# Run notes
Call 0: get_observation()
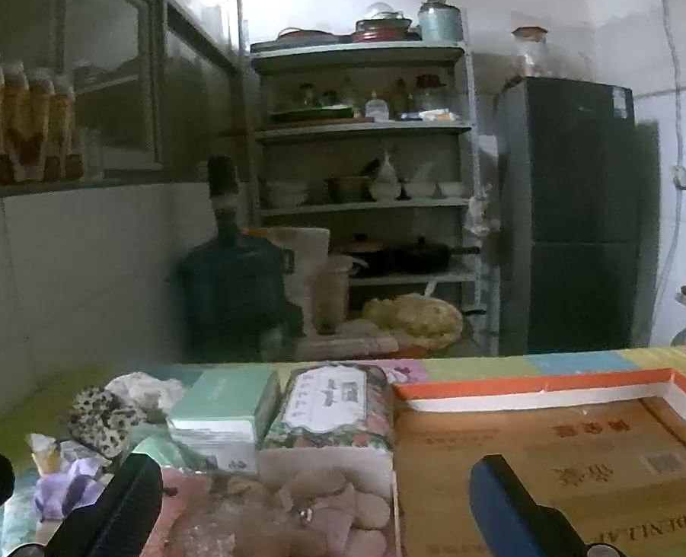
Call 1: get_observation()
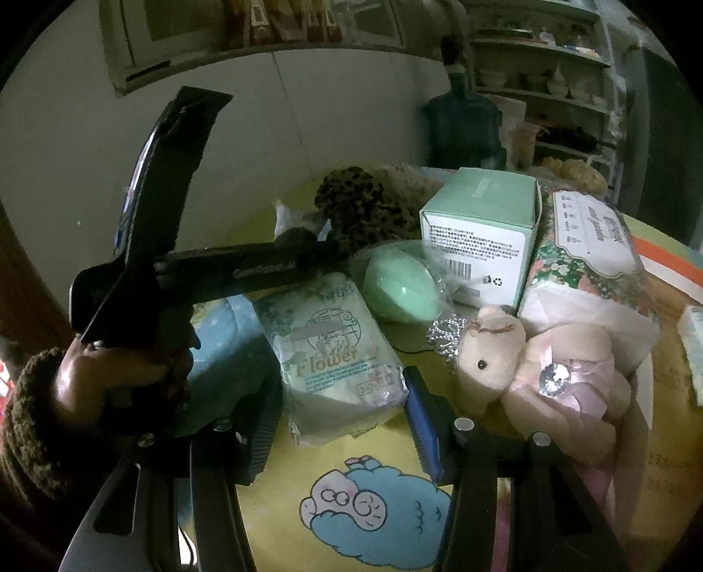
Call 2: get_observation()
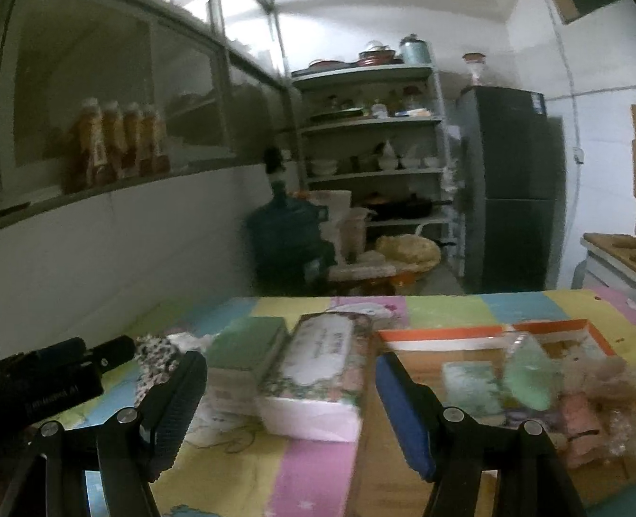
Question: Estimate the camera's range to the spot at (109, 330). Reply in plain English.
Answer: The spot at (109, 330) sits about 42.9 cm away.

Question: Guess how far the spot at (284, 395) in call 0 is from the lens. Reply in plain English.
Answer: It's about 35.7 cm away.

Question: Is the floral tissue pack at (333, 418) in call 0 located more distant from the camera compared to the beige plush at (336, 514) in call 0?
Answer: yes

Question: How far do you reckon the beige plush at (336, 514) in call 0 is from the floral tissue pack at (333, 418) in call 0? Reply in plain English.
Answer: Approximately 7.2 cm.

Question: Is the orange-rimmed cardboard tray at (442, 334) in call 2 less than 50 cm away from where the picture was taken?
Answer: yes

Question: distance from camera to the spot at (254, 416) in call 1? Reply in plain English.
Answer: 7.9 cm.

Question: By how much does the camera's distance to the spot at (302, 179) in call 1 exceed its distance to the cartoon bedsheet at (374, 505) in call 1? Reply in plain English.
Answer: My estimate is 34.8 cm.

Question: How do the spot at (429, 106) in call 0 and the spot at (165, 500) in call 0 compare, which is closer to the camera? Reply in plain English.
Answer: The spot at (165, 500) in call 0 is nearer.

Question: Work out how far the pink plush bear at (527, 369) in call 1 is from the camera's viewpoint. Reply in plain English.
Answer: About 10.0 cm from the camera.

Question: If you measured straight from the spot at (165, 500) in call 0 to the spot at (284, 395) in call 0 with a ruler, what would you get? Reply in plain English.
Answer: It's about 14.0 cm.

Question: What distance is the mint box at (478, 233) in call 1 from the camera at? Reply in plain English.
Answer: 12.9 cm.

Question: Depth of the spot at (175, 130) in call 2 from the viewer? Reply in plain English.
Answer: Depth: 79.7 cm.

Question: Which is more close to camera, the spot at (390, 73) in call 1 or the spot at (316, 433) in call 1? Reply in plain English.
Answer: The spot at (316, 433) in call 1 is in front.

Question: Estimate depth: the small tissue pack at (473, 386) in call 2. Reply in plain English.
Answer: Approximately 21.4 cm.

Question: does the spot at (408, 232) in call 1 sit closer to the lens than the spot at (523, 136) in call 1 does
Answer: yes

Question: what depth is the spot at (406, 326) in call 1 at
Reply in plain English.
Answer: 17.0 cm or so.

